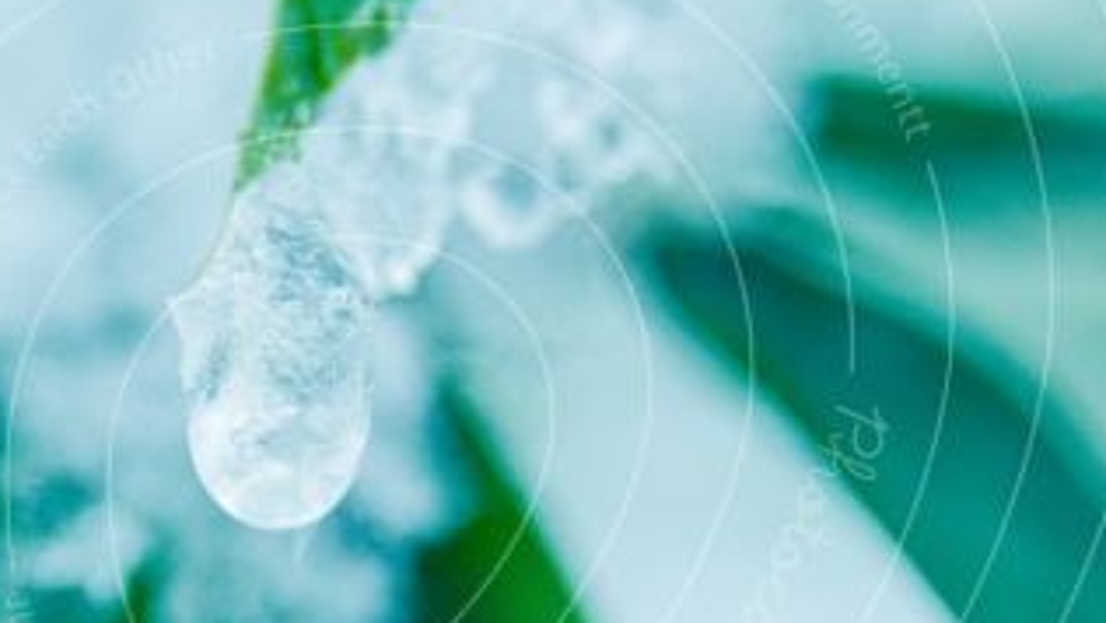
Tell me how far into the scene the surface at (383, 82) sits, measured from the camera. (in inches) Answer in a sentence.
The camera sees the surface at (383, 82) at a depth of 3.1 inches.
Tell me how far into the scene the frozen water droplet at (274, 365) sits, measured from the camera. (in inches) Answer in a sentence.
The camera sees the frozen water droplet at (274, 365) at a depth of 3.1 inches.
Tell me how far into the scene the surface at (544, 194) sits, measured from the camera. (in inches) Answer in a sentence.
The camera sees the surface at (544, 194) at a depth of 3.1 inches.
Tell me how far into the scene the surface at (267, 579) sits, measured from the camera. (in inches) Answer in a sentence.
The camera sees the surface at (267, 579) at a depth of 3.1 inches.
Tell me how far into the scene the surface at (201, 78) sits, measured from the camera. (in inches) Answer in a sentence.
The camera sees the surface at (201, 78) at a depth of 3.1 inches.
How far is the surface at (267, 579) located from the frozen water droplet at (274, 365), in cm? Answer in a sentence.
The actual distance between the surface at (267, 579) and the frozen water droplet at (274, 365) is close to 0.6 centimeters.
